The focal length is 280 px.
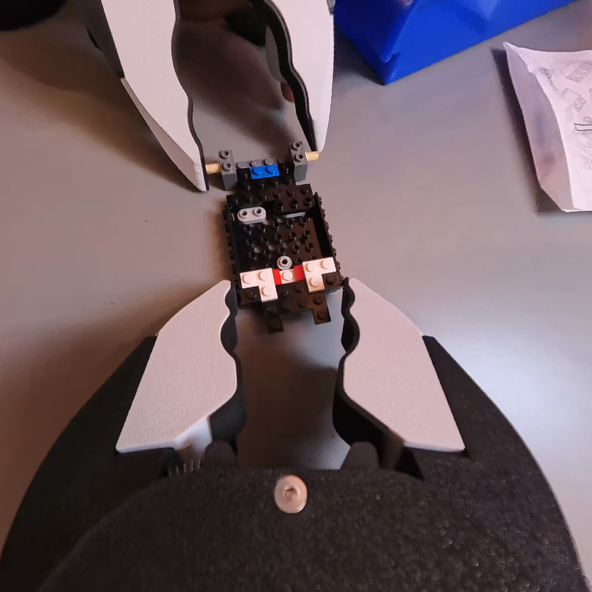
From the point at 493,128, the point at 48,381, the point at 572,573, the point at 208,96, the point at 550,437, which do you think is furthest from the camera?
the point at 493,128

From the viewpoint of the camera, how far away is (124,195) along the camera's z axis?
0.155 metres

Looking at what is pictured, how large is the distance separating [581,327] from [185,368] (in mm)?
223

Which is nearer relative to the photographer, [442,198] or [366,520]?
[366,520]

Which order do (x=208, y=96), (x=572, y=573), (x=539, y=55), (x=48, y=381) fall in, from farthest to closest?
(x=539, y=55) → (x=208, y=96) → (x=48, y=381) → (x=572, y=573)

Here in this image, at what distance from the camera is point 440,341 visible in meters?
0.157

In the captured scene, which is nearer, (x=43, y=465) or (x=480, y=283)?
(x=43, y=465)

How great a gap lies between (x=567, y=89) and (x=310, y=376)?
284mm

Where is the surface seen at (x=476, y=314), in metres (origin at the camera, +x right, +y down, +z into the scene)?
(0.105, 0.011, 0.163)

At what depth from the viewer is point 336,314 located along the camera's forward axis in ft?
0.502

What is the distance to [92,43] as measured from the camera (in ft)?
0.574

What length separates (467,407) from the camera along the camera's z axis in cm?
6.9

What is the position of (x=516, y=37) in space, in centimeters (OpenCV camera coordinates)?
(17.1, -20.1, 22.2)

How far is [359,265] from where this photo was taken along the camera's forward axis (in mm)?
162

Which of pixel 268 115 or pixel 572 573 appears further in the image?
pixel 268 115

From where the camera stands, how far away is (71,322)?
0.136m

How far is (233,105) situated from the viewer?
0.177 m

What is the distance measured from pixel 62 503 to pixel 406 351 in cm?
8.8

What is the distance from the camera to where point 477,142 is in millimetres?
194

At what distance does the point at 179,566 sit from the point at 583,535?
0.208 m

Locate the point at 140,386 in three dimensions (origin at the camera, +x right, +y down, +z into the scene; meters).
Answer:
(-0.042, 0.024, 0.073)

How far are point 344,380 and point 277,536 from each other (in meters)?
0.039

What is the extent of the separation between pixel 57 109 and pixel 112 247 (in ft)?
0.311
